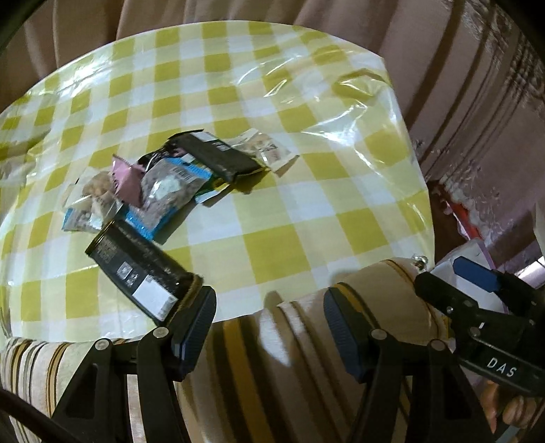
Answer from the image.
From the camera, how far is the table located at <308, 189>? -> 0.270 metres
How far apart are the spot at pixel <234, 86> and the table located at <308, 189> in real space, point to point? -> 0.287 metres
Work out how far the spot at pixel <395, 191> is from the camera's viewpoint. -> 0.288 metres
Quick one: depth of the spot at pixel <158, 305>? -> 0.157 metres
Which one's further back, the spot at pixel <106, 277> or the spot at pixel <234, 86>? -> The spot at pixel <234, 86>
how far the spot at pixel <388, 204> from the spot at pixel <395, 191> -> 0.032 metres
